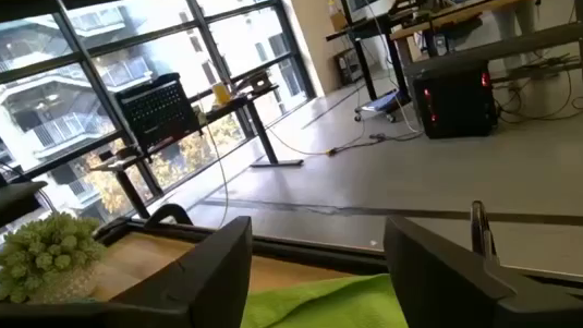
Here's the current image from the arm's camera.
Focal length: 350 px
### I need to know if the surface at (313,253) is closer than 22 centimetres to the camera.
Nope.

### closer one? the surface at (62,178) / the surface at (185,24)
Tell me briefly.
Closer: the surface at (62,178)

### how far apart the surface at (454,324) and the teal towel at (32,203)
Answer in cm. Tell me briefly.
I don't see a teal towel.

